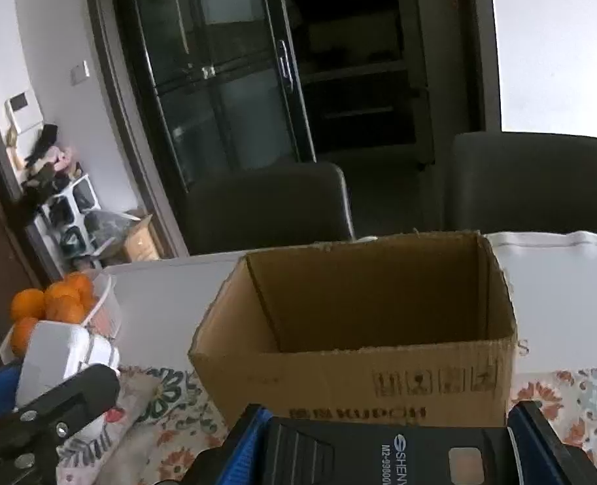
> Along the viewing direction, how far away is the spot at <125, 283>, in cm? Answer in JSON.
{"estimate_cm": 80.3}
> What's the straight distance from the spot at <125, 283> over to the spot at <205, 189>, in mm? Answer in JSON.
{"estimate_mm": 259}
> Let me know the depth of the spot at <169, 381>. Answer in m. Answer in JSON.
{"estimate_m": 0.502}
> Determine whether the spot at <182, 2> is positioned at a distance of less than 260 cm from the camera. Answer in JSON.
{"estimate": true}
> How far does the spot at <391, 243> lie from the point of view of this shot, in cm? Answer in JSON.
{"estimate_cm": 35.3}
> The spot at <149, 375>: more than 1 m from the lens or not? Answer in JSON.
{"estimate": false}
